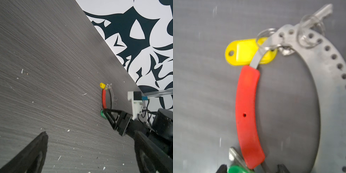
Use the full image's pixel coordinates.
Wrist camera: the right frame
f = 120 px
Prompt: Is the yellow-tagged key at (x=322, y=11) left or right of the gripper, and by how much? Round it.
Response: 6 cm right

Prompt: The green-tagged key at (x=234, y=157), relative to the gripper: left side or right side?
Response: left

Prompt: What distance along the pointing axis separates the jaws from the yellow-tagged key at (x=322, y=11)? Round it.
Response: 6 cm

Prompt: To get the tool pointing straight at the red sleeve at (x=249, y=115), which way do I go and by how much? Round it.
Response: 0 cm left, 3 cm up

